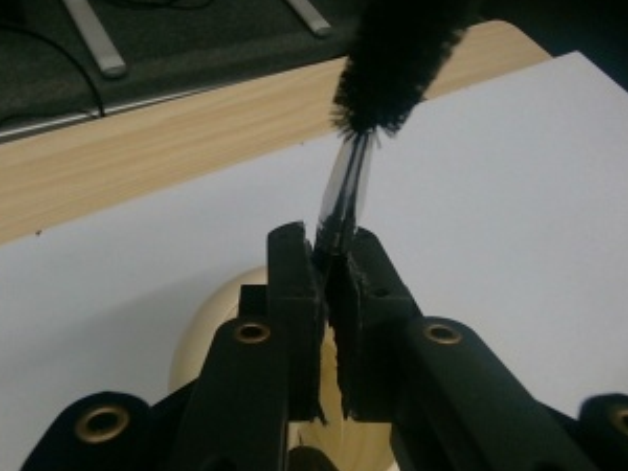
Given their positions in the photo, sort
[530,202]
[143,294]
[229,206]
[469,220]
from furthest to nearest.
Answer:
[530,202] → [469,220] → [229,206] → [143,294]

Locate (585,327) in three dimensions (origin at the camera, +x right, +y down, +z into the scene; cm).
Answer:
(19.3, 6.6, 33.9)

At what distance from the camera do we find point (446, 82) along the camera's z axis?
485 mm

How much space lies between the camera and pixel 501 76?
481mm

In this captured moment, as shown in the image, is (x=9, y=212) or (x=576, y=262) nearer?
(x=9, y=212)

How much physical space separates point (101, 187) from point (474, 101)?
0.346 metres

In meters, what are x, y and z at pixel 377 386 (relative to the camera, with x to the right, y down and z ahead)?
(0.011, 0.027, 0.081)

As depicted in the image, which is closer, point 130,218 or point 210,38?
point 130,218

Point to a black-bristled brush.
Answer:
(348, 187)

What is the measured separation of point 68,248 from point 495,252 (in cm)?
30.0

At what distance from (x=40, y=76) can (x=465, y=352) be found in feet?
4.644

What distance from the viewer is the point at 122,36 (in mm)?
1314

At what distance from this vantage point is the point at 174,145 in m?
0.354

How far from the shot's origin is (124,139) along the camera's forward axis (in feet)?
1.130

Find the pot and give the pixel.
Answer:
(204,331)

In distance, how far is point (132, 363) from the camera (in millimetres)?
243

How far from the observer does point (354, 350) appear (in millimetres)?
82

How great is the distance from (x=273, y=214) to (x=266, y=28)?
136.7 centimetres

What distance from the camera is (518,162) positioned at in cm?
41.6
